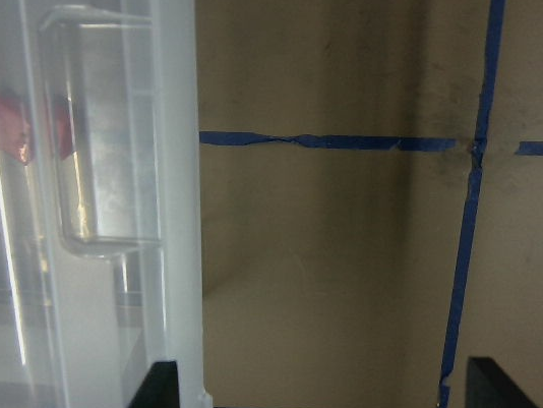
[INFO] 3D dist point [478, 123] to point [242, 218]: 0.19 m
[INFO] distance camera to point [439, 169]: 0.35 m
[INFO] camera range to point [324, 21]: 0.32 m
[INFO] point [394, 4] observed depth: 0.32 m
[INFO] viewer distance to point [242, 218]: 0.37 m
[INFO] nearer the camera, point [379, 371] or point [532, 127]: Point [532, 127]
[INFO] point [478, 123] observed depth: 0.34 m
